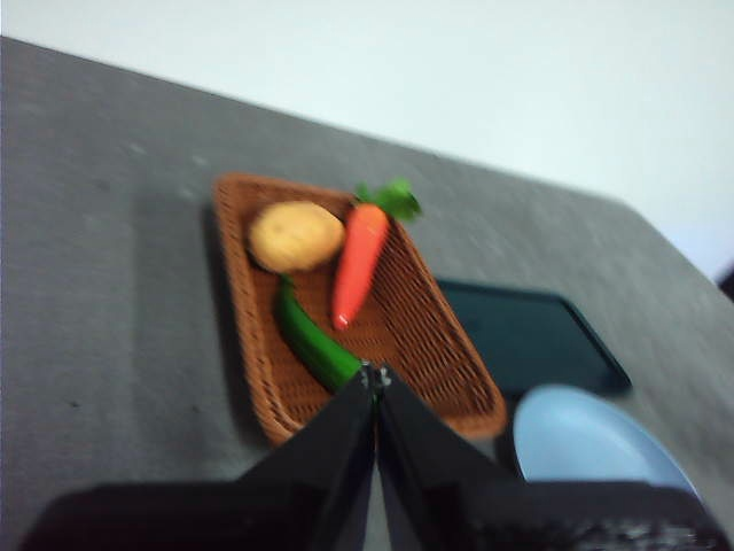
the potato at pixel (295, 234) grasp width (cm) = 6.4
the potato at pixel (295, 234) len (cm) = 9.1
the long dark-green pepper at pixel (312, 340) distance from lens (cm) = 40.3
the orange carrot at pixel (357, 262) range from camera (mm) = 477
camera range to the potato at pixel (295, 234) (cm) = 45.6
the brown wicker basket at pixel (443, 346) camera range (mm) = 443
